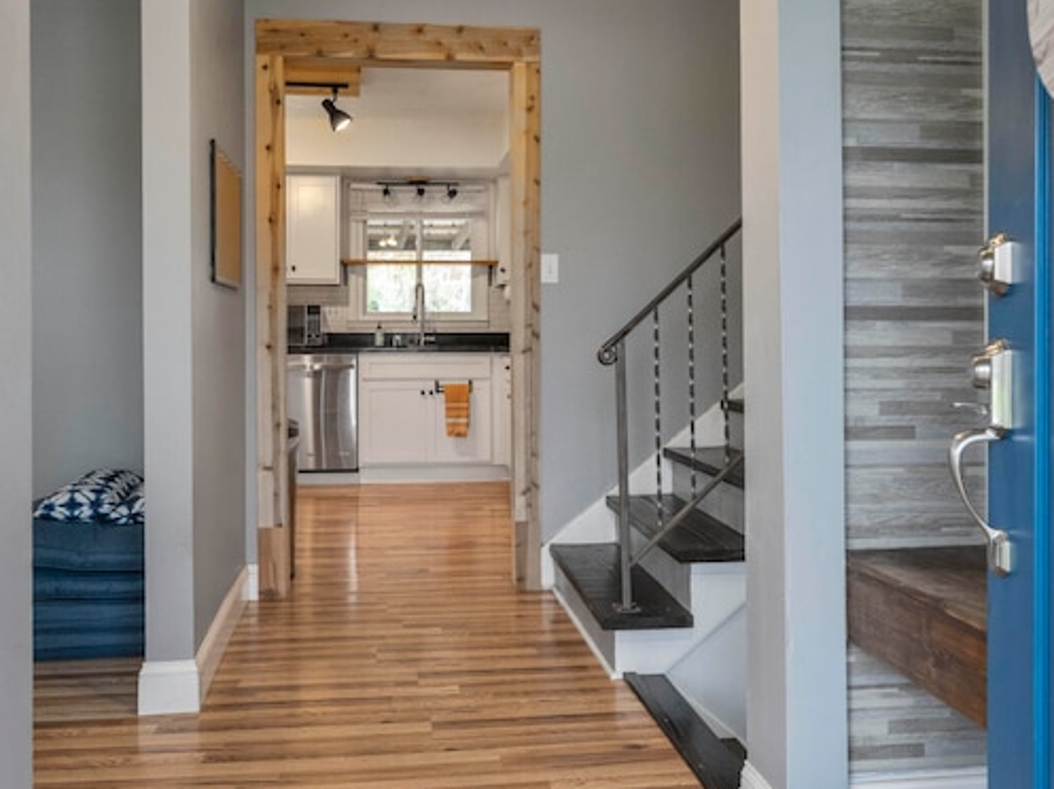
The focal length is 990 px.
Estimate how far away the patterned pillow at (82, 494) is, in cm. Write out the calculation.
Edges: (34, 504), (144, 504)
Real span: about 35.8 cm
Span in the image = 144 - 34 = 110 px
Distance = focal length * real span / span in the image = 990 * 35.8 / 110 = 322.2 cm
